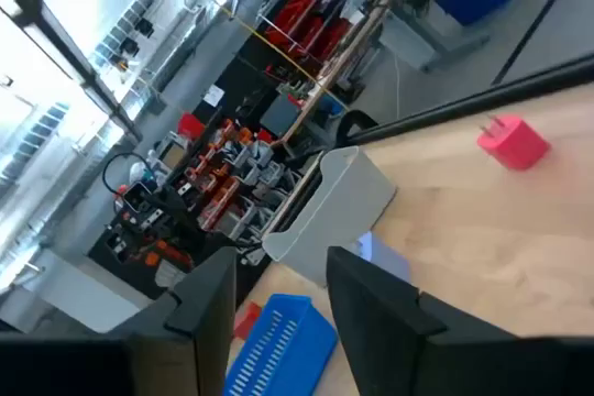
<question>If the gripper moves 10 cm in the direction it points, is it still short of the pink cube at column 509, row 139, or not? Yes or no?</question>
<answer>Yes</answer>
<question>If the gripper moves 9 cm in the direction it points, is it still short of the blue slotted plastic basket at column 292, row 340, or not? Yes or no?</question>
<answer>Yes</answer>
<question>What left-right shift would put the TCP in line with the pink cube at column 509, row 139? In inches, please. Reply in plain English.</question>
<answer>The side offset from the fingertips to the pink cube at column 509, row 139 works out to 8.7 in to the right.</answer>
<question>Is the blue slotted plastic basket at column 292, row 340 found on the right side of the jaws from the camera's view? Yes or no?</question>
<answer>Yes</answer>
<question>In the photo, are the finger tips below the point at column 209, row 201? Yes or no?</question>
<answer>Yes.</answer>
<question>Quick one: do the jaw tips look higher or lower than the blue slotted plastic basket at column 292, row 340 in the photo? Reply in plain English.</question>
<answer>In the photo, the jaw tips appear higher than the blue slotted plastic basket at column 292, row 340.</answer>
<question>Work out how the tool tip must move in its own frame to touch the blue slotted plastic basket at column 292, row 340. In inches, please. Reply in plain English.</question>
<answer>The fingertips will meet the blue slotted plastic basket at column 292, row 340 after a gripper-frame move of 1.5 in to the right, 8.3 in down and 7.8 in forward.</answer>
